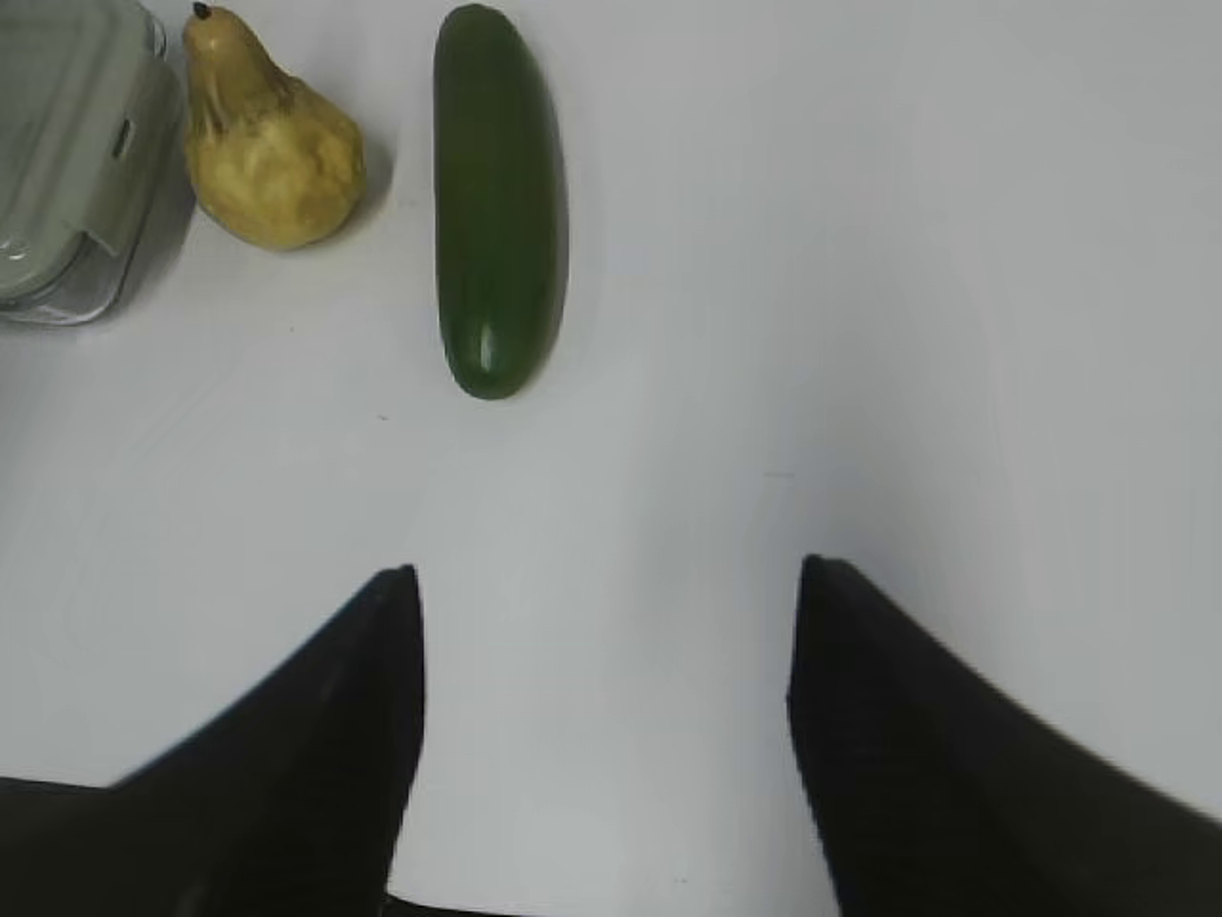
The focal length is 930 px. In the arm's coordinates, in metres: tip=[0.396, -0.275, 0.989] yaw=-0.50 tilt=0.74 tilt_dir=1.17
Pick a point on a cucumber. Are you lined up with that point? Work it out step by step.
Cucumber: pixel (499, 191)
Where the gripper would land if lowered straight down: (652, 686)
Error right in the picture ≈ -0.052 m
Error up in the picture ≈ 0.178 m
Picture right, in the arm's axes = (cos(yaw), sin(yaw)) = (cos(-0.50), sin(-0.50)) = (0.878, -0.479)
Picture up, in the arm's axes = (-sin(yaw), cos(yaw)) = (0.479, 0.878)
Move = error right × picture right + error up × picture up = -0.052 × (0.878, -0.479) + 0.178 × (0.479, 0.878) = (0.040, 0.181) m
Goal = tip + move = (0.396, -0.275) + (0.040, 0.181) = (0.436, -0.094) m
Length of the move = √(0.040² + 0.181²) = 0.185 m
Lined up (within 0.02 m)? 0.185 ≥ 0.02, so no
